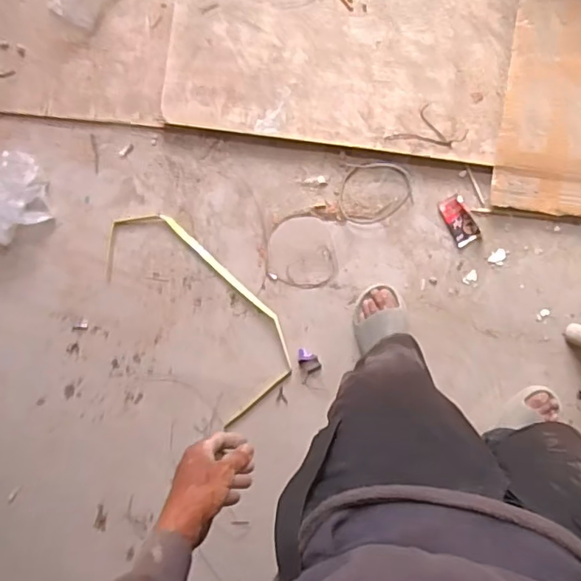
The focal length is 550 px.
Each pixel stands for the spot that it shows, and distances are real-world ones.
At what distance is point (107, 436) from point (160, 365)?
0.681 ft

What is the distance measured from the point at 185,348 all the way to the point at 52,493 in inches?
18.10

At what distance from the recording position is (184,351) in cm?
129.7

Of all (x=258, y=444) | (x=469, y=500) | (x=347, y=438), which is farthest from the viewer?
(x=258, y=444)

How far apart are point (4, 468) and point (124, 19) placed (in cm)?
104.8

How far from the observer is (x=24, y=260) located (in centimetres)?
136.0

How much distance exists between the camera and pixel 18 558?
143.8 cm

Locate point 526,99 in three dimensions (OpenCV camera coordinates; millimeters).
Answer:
(479, -388, 1039)

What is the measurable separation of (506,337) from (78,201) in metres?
1.00

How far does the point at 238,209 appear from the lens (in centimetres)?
124.3

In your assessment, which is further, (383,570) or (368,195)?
(368,195)

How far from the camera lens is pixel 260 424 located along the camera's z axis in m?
1.25

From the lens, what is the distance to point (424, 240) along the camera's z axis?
1.15 metres

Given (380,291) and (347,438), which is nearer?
(347,438)

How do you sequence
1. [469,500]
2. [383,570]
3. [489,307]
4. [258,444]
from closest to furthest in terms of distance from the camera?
[383,570] → [469,500] → [489,307] → [258,444]

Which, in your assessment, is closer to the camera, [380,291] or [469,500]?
[469,500]

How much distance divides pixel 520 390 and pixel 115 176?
100.8 centimetres

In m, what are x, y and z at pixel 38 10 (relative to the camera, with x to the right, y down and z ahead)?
(-0.545, -0.622, 1.294)

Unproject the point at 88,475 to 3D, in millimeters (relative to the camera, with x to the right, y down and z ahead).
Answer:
(-445, 417, 1364)

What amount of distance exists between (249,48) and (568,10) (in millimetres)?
672

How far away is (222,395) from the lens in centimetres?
127.1

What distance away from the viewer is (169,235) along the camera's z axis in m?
1.28

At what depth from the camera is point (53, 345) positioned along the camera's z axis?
1.37 metres
